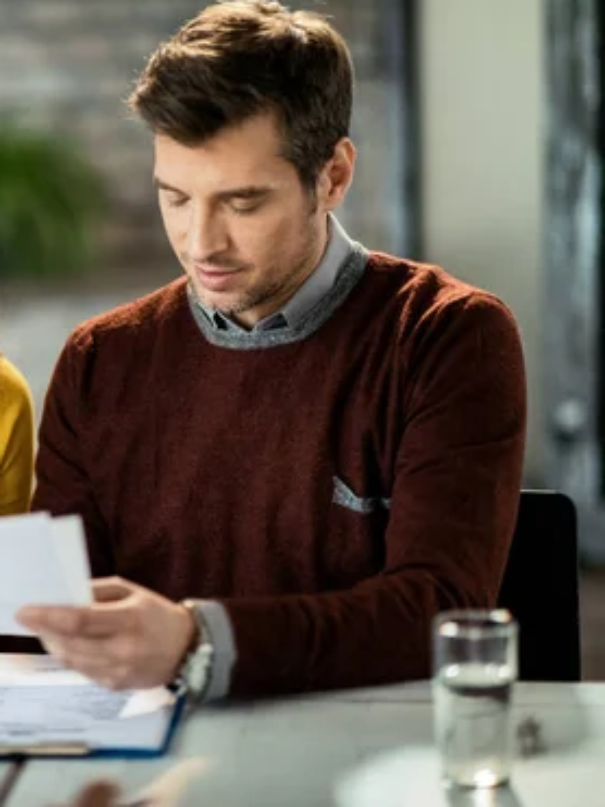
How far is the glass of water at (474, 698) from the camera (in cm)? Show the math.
Edges: (474, 609), (474, 788)
Actual span ≈ 13.7 cm
Span in pixels = 788 - 609 = 179 px
Focal length ≈ 3650 px
Distance from the camera = focal length × actual span / span in pixels = 3650 × 13.7 / 179 = 279.4 cm
